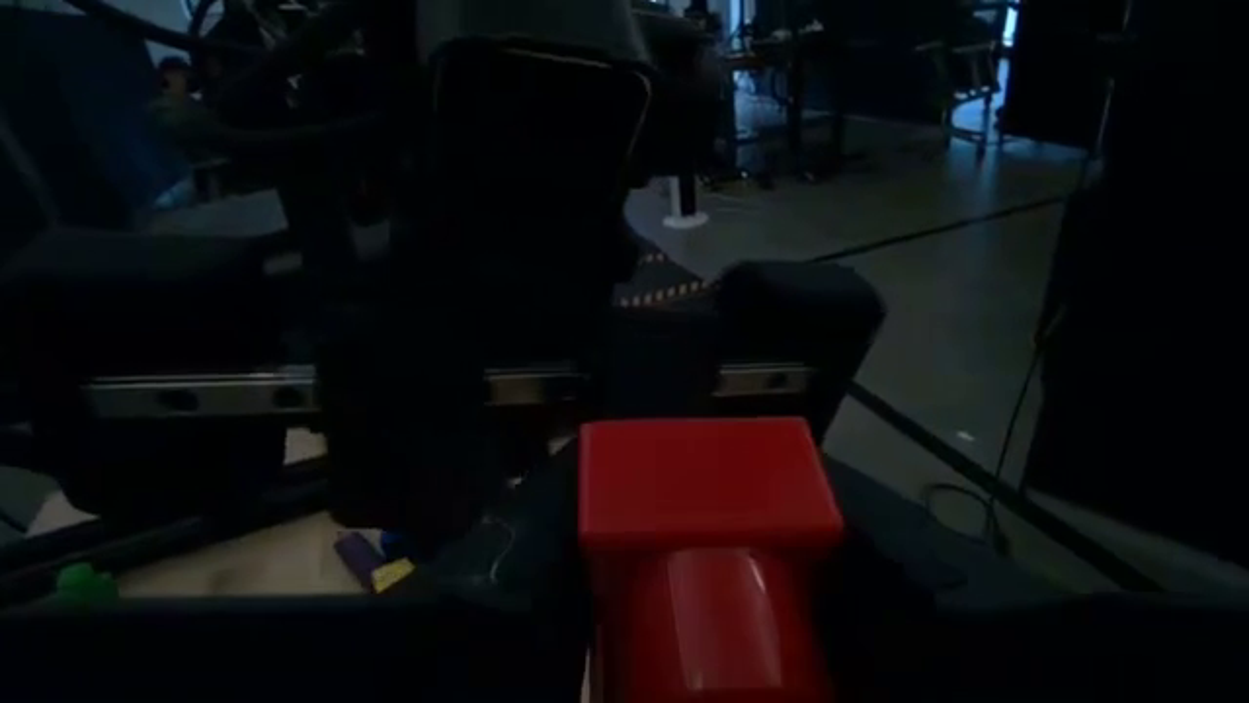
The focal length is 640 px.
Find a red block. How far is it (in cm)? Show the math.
Position in the image: (713, 524)
Endpoints: (588, 560), (816, 560)
Span in pixels = 816 - 588 = 228 px
Actual span: about 2.7 cm
Distance from the camera = focal length * actual span / span in pixels = 640 * 2.7 / 228 = 7.6 cm
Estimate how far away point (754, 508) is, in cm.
7.5
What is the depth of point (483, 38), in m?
0.120
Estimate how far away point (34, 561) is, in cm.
57.4
